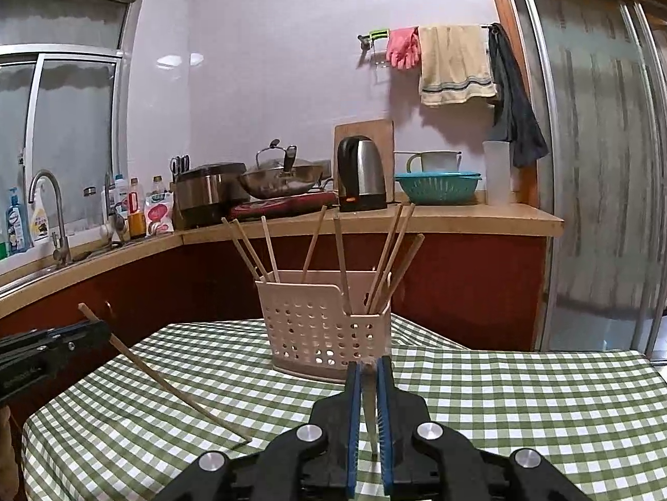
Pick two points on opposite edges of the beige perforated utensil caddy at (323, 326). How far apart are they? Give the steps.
Physical size ~ 15.6 cm
Endpoints: (323, 379), (324, 270)
Size in the image = sqrt((324 - 323)**2 + (379 - 270)**2) = 109 px
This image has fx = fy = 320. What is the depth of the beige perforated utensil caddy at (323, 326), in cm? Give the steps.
Depth = focal length * physical size / size in the image = 320 * 15.6 / 109 = 45.8 cm
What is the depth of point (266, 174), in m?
0.97
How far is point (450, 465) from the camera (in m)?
0.07
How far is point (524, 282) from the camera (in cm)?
67.1
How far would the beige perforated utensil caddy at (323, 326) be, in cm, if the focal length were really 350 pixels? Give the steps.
Depth = focal length * physical size / size in the image = 350 * 15.6 / 109 = 50.1 cm
